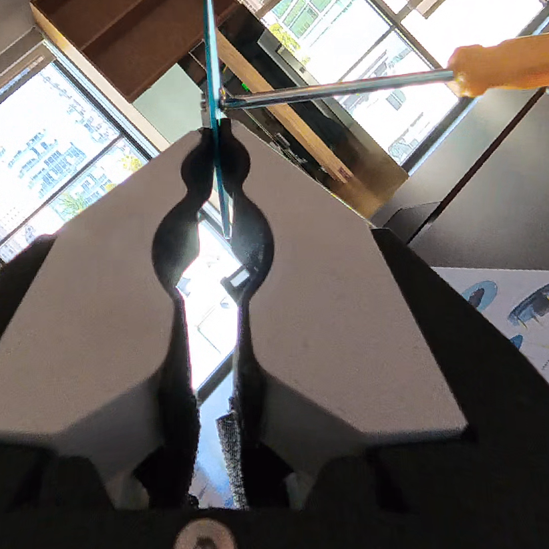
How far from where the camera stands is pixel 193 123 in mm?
3041

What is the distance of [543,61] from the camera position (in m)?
0.164

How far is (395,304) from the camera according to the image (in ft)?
0.280

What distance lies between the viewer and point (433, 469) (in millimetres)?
68

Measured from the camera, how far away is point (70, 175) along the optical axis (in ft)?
11.243

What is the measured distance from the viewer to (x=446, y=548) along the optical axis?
2.28 inches

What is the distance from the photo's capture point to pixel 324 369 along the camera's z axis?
0.076 meters

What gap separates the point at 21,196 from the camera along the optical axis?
333.6cm

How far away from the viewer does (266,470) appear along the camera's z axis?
331 mm
